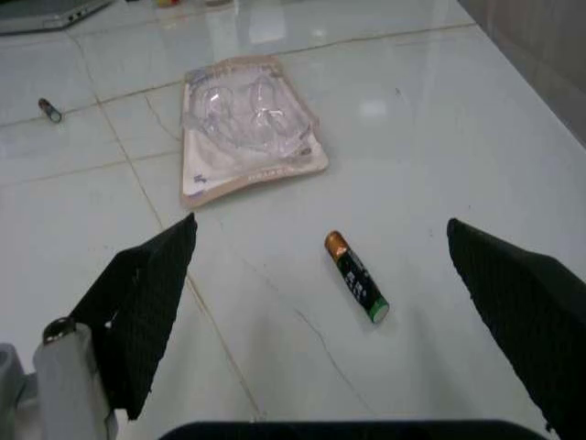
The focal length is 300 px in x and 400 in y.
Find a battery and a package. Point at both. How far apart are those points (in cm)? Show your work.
Battery: pixel (357, 277), depth ≈ 12.8 cm
Package: pixel (249, 123), depth ≈ 24.1 cm
Gap across the image ≈ 10.1 cm
Depth gap = 24.1 - 12.8 = 11.3 cm
Distance = sqrt(gap across the image^2 + depth gap^2) = sqrt(10.1^2 + 11.3^2) = 15.2 cm
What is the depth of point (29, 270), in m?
0.163
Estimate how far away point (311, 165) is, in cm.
19.5
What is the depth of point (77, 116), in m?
0.284
